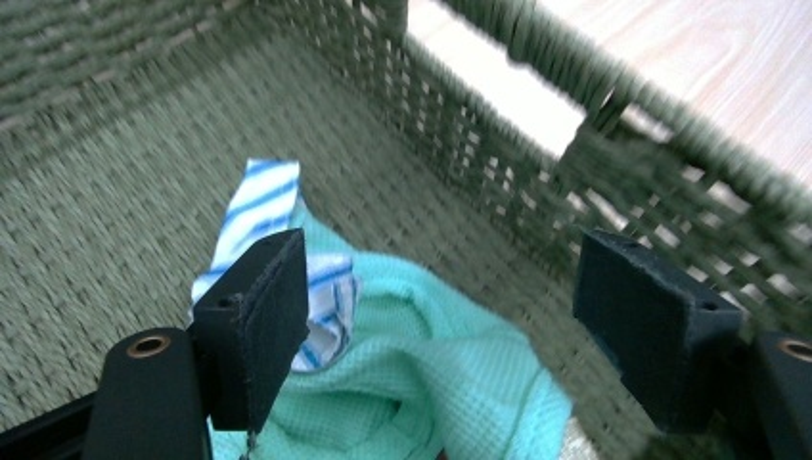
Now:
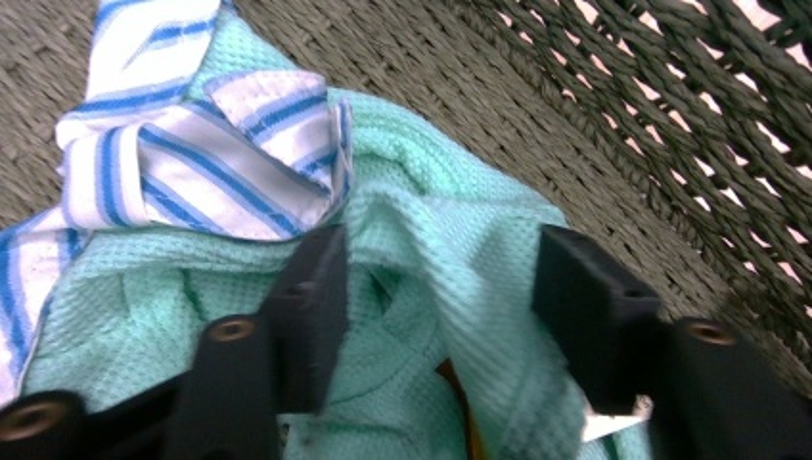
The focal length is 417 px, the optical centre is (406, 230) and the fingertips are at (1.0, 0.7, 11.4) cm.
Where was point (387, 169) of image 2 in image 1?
[400, 307]
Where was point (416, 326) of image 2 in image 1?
[417, 429]
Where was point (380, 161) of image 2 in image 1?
[395, 302]
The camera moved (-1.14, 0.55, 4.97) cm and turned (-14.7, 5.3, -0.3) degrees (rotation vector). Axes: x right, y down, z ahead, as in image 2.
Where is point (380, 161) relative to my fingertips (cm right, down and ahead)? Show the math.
Match in image 1: (395, 302)
Lens distortion: small
Corrected for the turn = (395, 302) rotated by (14.7, -5.3, 0.3) degrees = (356, 194)
Parallax in y = 194 - 161 = 33 px
Pixels from centre = 194 - 230 = -36 px
Depth = (focal length * move down - pixels from centre * move ahead) / parallax = (417 * 0.55 - (-36) * 4.97) / 33 = (229.35 - (-178.92)) / 33 = 408.27 / 33 = 12.4 cm
Right of the camera = (x - centre x) * depth / focal length = (380 - 406) * 12.4 / 417 = -0.8 cm
Down from the camera = (y - centre y) * depth / focal length = (161 - 230) * 12.4 / 417 = -2.1 cm
Offset = (right, down, depth) - fingertips = (-0.8, -2.1, 12.4) - (1.0, 0.7, 11.4) = (-1.8, -2.8, 1.0) cm
Is that point where the fingertips would close? no
